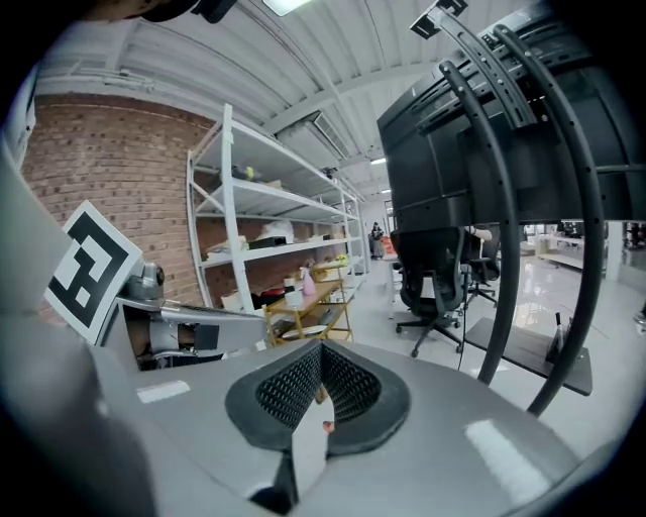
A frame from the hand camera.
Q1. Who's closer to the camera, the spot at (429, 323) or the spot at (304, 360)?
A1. the spot at (304, 360)

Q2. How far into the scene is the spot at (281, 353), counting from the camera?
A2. 3.2in

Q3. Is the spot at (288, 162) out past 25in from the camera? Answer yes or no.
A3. yes

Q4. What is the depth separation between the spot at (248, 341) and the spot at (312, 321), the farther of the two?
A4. 36.6in

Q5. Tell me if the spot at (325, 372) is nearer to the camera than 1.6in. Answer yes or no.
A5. no

